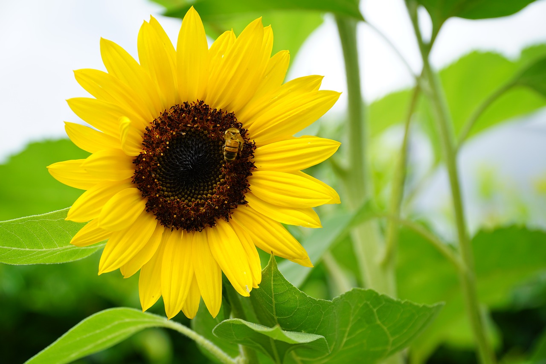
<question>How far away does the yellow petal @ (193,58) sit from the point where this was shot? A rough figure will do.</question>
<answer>28 centimetres</answer>
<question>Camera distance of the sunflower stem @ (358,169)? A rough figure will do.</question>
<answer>45 centimetres</answer>
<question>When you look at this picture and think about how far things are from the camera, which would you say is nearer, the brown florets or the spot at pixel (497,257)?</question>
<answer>the brown florets</answer>
